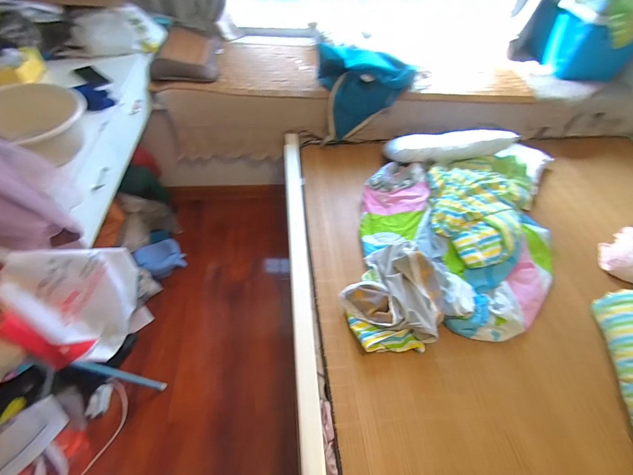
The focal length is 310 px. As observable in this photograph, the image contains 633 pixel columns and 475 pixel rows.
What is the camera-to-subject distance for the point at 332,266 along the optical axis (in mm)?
1142

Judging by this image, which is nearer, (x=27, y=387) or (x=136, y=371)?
(x=27, y=387)

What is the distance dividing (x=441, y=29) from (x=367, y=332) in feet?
7.301

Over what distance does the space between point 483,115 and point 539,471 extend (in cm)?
174.9

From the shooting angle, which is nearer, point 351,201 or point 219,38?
point 351,201

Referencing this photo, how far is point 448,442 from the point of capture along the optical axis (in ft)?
2.803

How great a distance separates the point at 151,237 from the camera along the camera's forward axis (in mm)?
1657

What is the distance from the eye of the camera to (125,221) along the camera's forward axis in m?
1.537

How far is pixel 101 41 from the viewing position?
4.132 ft

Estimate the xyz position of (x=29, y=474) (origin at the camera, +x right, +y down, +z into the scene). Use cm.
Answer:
(-85.1, 70.3, 93.0)

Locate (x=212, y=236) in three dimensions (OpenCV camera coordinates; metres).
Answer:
(-0.585, -0.006, 1.766)

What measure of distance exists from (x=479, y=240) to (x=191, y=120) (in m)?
1.342

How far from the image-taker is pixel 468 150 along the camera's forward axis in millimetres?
1330

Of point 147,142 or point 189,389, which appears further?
point 147,142

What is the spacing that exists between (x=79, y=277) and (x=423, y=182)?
1.214 meters

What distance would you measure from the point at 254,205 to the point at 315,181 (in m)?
0.498

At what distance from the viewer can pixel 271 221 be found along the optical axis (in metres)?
1.755

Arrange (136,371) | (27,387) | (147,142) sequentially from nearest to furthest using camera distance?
1. (27,387)
2. (136,371)
3. (147,142)

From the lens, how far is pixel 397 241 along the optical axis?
3.817 ft

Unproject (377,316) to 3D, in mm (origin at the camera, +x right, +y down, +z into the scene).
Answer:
(187, 243, 960)

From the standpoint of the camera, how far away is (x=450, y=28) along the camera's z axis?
2117 millimetres

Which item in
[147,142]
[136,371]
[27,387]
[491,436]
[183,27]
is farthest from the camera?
[183,27]

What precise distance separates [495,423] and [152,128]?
171.3 centimetres
